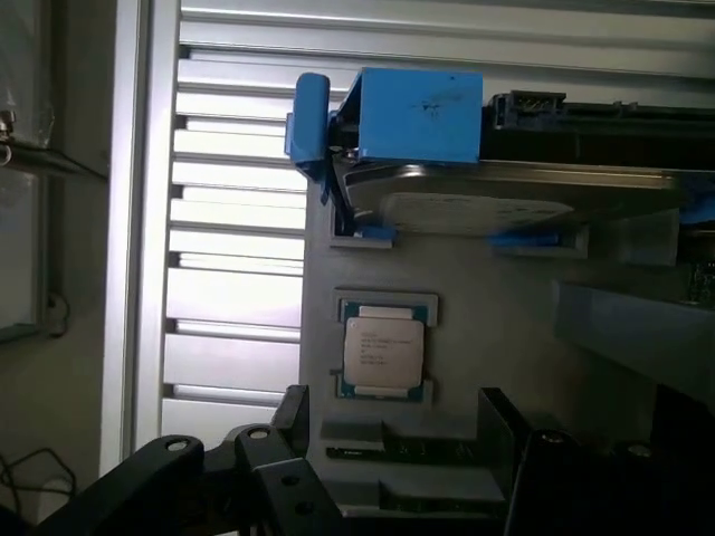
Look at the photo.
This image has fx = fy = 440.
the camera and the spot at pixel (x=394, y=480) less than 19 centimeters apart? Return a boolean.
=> False
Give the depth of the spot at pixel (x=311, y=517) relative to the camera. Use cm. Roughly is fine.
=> 7 centimeters
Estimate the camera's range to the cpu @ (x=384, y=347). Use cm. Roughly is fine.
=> 24 centimeters
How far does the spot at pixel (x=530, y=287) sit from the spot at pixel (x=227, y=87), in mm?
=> 207 millimeters
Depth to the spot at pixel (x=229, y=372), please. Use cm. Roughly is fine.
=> 26 centimeters
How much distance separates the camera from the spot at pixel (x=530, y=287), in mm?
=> 246 millimeters
